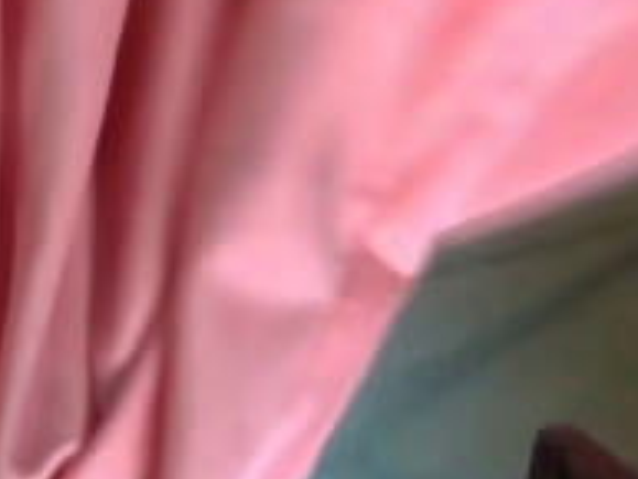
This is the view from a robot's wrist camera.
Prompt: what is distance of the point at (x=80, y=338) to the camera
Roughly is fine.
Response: Estimated at 17 centimeters.

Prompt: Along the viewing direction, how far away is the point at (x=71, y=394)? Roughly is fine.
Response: It's roughly 17 centimeters from the lens.

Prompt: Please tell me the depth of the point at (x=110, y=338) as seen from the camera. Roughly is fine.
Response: The camera is 17 centimeters from the point at (x=110, y=338).

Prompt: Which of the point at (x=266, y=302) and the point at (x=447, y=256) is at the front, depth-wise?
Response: That would be the point at (x=266, y=302).

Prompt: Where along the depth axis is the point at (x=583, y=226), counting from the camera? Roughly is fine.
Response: Roughly 25 centimeters from the viewpoint.

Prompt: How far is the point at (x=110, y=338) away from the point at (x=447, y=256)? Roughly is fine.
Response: Approximately 9 centimeters.

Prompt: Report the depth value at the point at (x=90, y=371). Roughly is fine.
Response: 17 centimeters.

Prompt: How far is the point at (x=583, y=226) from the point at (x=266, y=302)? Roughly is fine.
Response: Roughly 10 centimeters.

